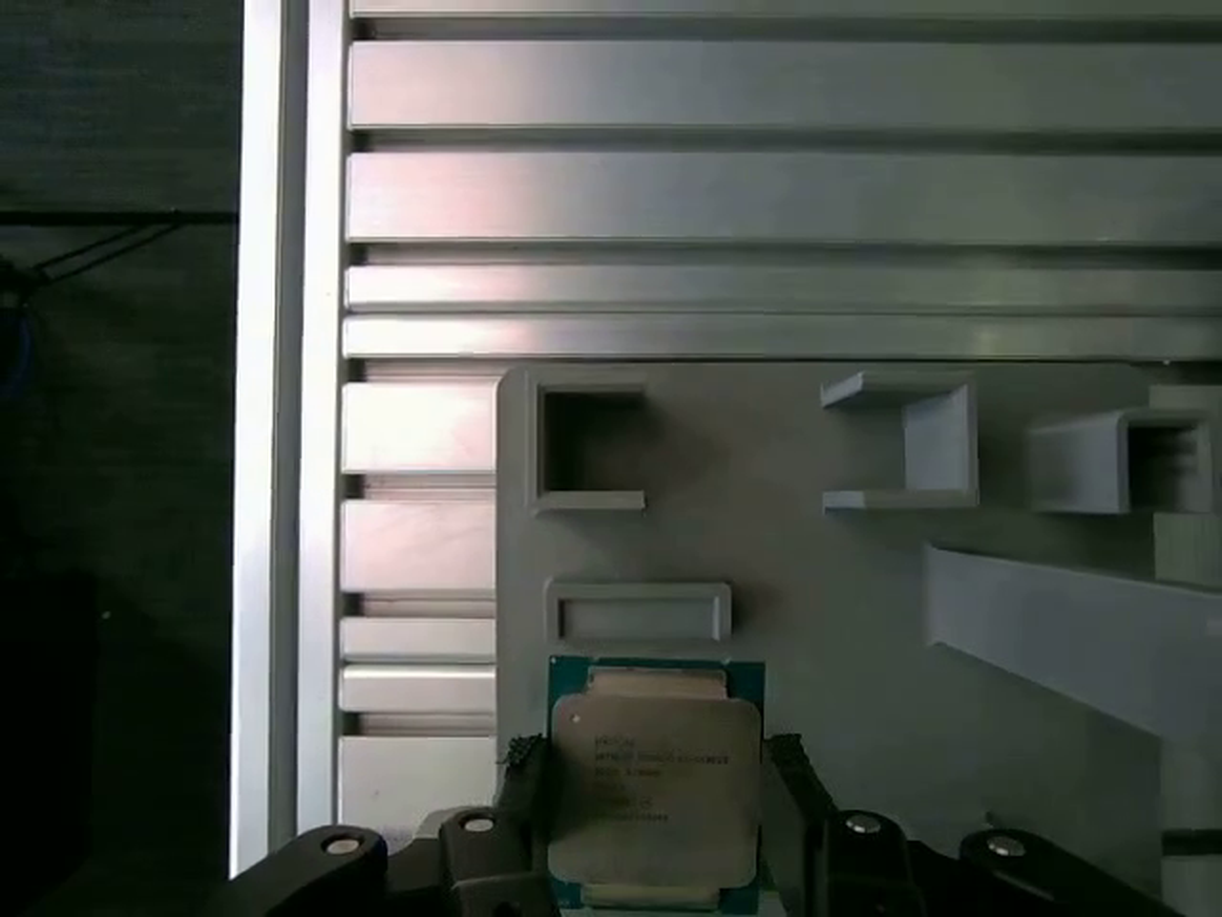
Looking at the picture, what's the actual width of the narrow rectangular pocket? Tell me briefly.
About 1.8 cm, judging by the image.

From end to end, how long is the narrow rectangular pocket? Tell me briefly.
Approximately 5.7 cm.

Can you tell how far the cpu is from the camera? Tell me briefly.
Estimated at 15.1 cm.

